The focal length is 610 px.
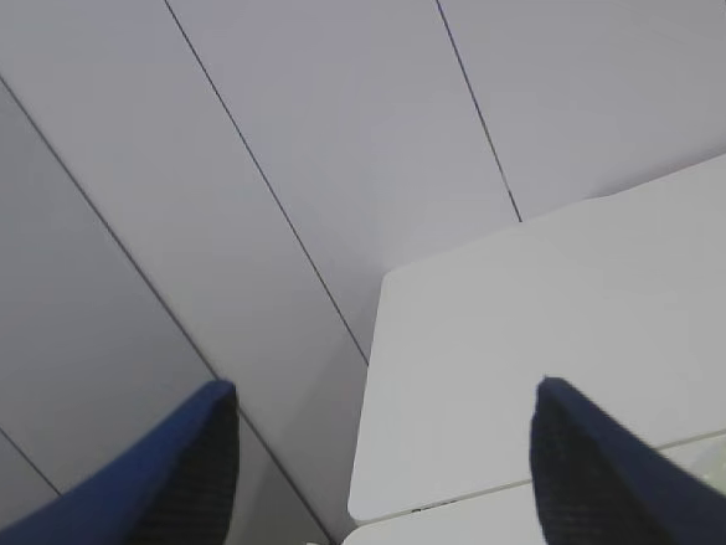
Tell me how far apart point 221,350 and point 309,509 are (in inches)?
19.92

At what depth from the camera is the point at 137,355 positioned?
3.853 ft

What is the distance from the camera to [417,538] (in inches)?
24.22

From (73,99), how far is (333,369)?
71.4cm

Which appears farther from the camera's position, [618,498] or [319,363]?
[319,363]

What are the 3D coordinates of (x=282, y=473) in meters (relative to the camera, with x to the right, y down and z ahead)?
(-0.193, 0.482, 1.482)

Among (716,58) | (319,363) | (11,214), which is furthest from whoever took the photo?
(319,363)

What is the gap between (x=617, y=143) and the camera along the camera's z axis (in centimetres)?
102.6

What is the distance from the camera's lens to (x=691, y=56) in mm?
950

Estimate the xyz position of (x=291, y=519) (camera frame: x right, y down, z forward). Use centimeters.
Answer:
(-17.1, 58.8, 147.5)

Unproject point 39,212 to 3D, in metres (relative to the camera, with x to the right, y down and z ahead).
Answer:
(-0.560, -0.103, 1.072)

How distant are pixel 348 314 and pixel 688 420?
29.05 inches

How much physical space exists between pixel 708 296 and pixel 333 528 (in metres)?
1.15

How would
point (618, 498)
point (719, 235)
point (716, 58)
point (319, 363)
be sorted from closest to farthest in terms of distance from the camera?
point (618, 498)
point (719, 235)
point (716, 58)
point (319, 363)

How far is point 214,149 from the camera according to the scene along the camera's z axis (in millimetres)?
1094

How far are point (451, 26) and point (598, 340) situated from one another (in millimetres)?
536

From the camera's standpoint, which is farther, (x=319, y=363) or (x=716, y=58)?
(x=319, y=363)

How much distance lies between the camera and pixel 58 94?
1.07 m

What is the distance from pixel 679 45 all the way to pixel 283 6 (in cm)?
62.0

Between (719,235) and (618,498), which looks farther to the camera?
(719,235)

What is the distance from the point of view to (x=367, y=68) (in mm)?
997

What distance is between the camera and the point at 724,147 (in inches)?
39.90

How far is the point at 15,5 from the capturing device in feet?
3.29
